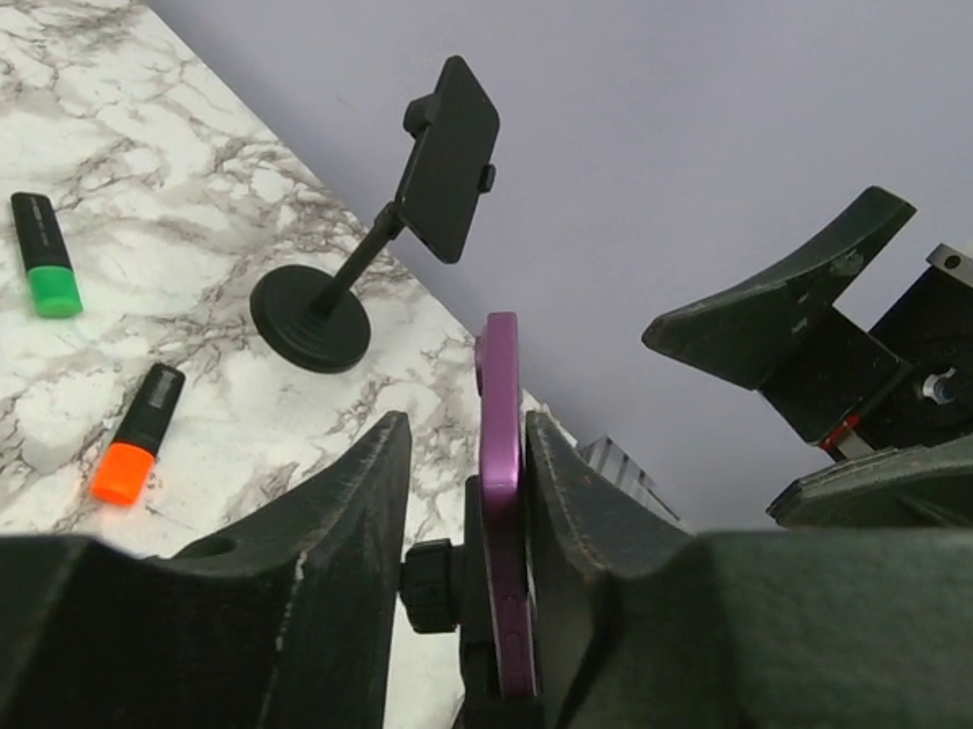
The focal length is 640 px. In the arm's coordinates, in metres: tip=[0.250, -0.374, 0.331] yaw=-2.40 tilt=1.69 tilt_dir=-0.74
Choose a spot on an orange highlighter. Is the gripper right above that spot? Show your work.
Orange highlighter: pixel (129, 455)
Spot straight below the gripper: (467, 426)
Gap right in the picture: about -0.051 m
Gap up in the picture: about 0.151 m, ignoring height (the point only appears below the landing spot because of the viewpoint)
Picture right, in the arm's axes = (cos(yaw), sin(yaw)) = (cos(-2.40), sin(-2.40)) = (-0.737, -0.675)
Picture up, in the arm's axes = (-sin(yaw), cos(yaw)) = (0.675, -0.737)
Move = gap right * picture right + gap up * picture up = -0.051 * (-0.737, -0.675) + 0.151 * (0.675, -0.737) = (0.140, -0.077) m
Target = tip + move = (0.250, -0.374) + (0.140, -0.077) = (0.390, -0.451) m
Distance to move = sqrt(0.140^2 + (-0.077)^2) = 0.160 m
Lined up (within 0.02 m)? 0.160 >= 0.02, so no
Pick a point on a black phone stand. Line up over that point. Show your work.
Black phone stand: pixel (307, 313)
Spot straight below the gripper: (467, 426)
Gap right in the picture: about 0.022 m, ignoring height (the point only appears left of the landing spot because of the viewpoint)
Gap up in the picture: about 0.343 m
Picture right, in the arm's axes = (cos(yaw), sin(yaw)) = (cos(-2.40), sin(-2.40)) = (-0.737, -0.675)
Picture up, in the arm's axes = (-sin(yaw), cos(yaw)) = (0.675, -0.737)
Move = gap right * picture right + gap up * picture up = 0.022 * (-0.737, -0.675) + 0.343 * (0.675, -0.737) = (0.215, -0.268) m
Target = tip + move = (0.250, -0.374) + (0.215, -0.268) = (0.465, -0.642) m
Distance to move = sqrt(0.215^2 + (-0.268)^2) = 0.344 m
Lined up before moving (within 0.02 m)? 0.344 >= 0.02, so no
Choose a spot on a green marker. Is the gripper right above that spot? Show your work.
Green marker: pixel (46, 263)
Spot straight below the gripper: (467, 426)
Gap right in the picture: about -0.155 m
Gap up in the picture: about 0.263 m
Picture right, in the arm's axes = (cos(yaw), sin(yaw)) = (cos(-2.40), sin(-2.40)) = (-0.737, -0.675)
Picture up, in the arm's axes = (-sin(yaw), cos(yaw)) = (0.675, -0.737)
Move = gap right * picture right + gap up * picture up = -0.155 * (-0.737, -0.675) + 0.263 * (0.675, -0.737) = (0.292, -0.089) m
Target = tip + move = (0.250, -0.374) + (0.292, -0.089) = (0.542, -0.463) m
Distance to move = sqrt(0.292^2 + (-0.089)^2) = 0.305 m
Lined up (within 0.02 m)? 0.305 >= 0.02, so no
